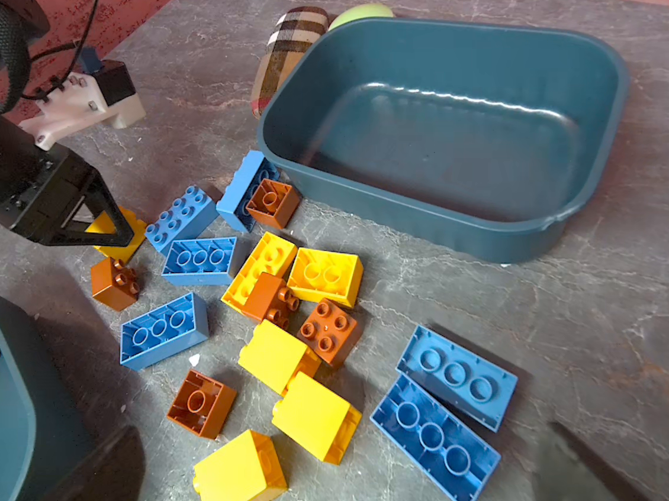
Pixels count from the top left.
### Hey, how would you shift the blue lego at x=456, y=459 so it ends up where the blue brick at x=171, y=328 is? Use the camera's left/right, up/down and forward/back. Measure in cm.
left: 19.1 cm, up: 4.2 cm and forward: 9.6 cm

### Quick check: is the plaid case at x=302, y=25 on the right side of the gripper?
no

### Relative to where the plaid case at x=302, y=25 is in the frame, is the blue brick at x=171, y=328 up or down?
down

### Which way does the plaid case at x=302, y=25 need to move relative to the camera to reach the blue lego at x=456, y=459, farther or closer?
closer

